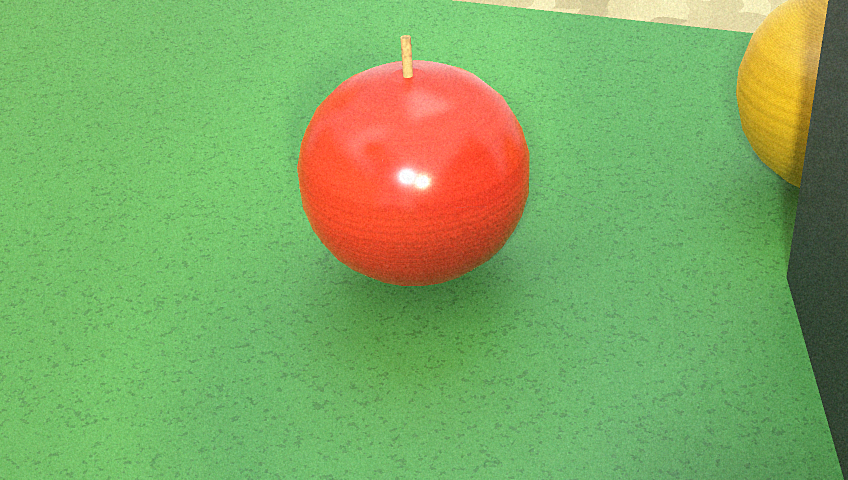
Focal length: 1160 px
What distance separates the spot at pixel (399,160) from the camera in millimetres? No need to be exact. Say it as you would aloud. Two hundred seventy millimetres.
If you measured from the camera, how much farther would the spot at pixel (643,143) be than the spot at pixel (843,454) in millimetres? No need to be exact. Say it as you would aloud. One hundred twenty-one millimetres.
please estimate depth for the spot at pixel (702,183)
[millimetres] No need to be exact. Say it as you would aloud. Three hundred forty-one millimetres.
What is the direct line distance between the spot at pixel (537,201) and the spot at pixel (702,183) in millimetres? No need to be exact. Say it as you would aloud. Forty-nine millimetres.
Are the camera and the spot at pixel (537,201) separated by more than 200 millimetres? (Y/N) Y.
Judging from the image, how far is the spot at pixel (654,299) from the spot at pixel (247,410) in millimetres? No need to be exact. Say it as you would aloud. One hundred six millimetres.
